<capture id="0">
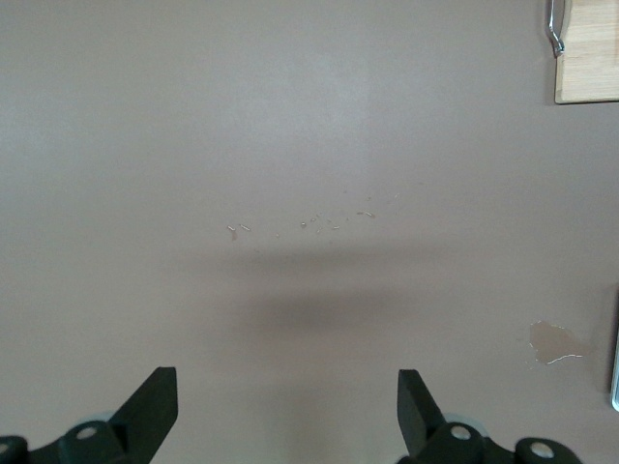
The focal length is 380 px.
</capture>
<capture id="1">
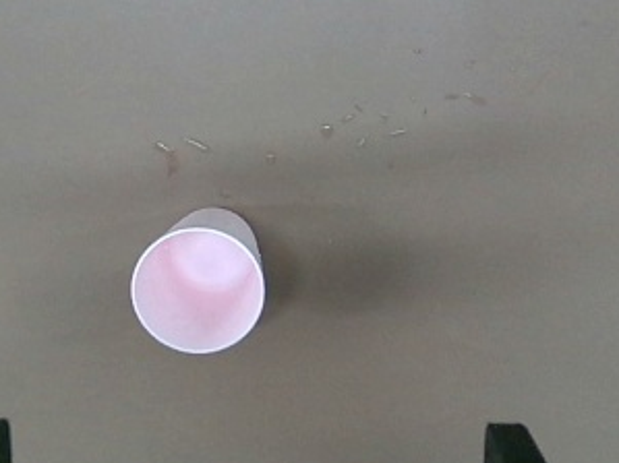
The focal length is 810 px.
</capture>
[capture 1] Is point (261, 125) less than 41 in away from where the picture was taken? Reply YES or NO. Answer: YES
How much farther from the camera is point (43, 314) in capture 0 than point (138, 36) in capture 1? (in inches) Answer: 3.5
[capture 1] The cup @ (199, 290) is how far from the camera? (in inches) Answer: 21.1
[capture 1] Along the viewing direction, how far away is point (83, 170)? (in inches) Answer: 20.8
